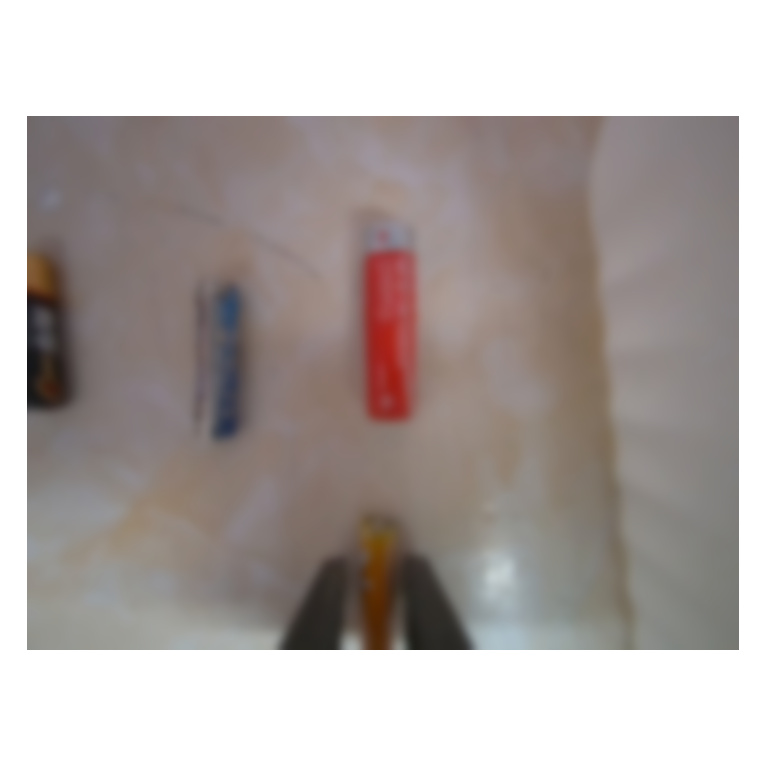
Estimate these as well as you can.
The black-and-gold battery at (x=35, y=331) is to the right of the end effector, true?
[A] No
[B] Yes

[A]

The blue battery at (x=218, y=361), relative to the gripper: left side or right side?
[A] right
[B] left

[B]

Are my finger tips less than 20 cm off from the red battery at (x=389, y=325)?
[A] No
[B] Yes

[B]

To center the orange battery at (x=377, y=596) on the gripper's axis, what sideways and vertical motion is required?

right: 0.2 cm; down: 0.3 cm

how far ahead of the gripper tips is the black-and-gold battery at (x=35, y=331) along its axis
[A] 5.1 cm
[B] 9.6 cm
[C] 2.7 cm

[C]

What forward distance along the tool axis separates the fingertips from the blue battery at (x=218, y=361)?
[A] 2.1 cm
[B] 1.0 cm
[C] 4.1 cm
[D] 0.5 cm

[A]

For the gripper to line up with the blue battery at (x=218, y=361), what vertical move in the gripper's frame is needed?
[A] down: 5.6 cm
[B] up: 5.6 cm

[B]

